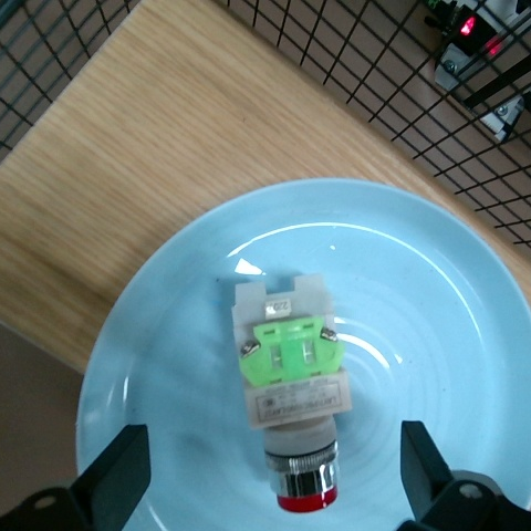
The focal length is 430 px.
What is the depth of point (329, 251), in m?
0.177
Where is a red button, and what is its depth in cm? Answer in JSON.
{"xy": [306, 503], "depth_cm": 15.2}
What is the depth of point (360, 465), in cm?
18.3
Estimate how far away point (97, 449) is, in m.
0.147
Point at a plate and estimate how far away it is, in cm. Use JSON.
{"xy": [437, 329], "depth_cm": 18.8}
